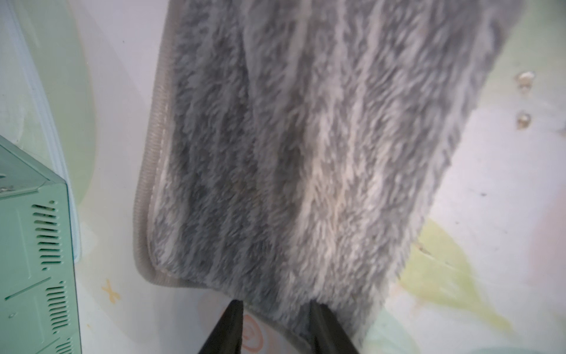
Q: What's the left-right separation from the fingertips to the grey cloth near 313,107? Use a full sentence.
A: Seen from the wrist camera, the grey cloth near 313,107 is offset from the fingertips by 0.5 in to the right.
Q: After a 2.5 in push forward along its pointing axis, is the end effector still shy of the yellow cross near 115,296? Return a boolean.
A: false
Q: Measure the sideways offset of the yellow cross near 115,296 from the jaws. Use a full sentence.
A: Measured sideways from the fingers, the position of the yellow cross near 115,296 is 5.3 in to the left.
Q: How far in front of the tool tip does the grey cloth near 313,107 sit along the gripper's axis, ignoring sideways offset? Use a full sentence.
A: Only counting the approach direction, the grey cloth near 313,107 is forward of the fingertip plane by 0.5 in.
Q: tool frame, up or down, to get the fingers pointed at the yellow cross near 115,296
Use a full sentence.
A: In the gripper frame, the vertical direction toward the yellow cross near 115,296 is down.
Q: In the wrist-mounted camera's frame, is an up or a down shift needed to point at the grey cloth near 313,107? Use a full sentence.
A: Pointing the TCP at the grey cloth near 313,107 means moving it in the image up.
